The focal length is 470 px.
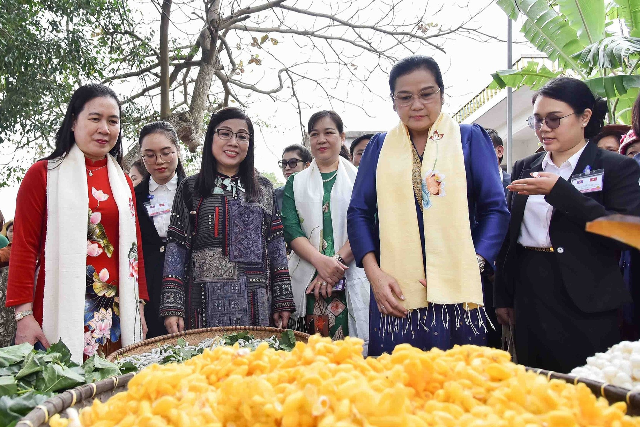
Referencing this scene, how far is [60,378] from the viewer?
146cm

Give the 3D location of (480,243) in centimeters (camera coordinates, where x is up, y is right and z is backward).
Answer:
(-12, 64, -188)

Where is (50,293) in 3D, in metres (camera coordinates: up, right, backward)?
(-0.36, -1.20, -2.08)

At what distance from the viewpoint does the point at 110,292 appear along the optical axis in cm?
222

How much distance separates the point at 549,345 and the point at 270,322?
4.57 feet

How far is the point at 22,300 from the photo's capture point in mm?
2020

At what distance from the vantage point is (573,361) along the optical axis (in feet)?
6.36

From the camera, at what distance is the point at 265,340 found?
209cm

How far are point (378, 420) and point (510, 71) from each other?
5550mm

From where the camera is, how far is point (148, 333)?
9.35ft

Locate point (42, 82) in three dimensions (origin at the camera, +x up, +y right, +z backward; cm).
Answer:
(141, -299, -504)

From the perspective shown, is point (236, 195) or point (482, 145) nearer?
point (482, 145)

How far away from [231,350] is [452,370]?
0.51 metres

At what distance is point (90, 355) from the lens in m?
2.12

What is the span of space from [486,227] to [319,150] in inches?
49.6

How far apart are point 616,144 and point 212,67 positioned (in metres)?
6.06

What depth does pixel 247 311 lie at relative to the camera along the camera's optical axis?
237 centimetres

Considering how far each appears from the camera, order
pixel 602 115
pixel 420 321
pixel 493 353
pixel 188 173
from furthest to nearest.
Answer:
pixel 188 173
pixel 602 115
pixel 420 321
pixel 493 353

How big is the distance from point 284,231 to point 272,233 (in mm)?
184

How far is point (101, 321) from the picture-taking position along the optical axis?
2180 mm

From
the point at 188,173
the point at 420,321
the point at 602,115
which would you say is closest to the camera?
the point at 420,321

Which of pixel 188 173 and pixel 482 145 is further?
pixel 188 173

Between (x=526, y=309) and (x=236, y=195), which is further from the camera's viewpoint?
(x=236, y=195)
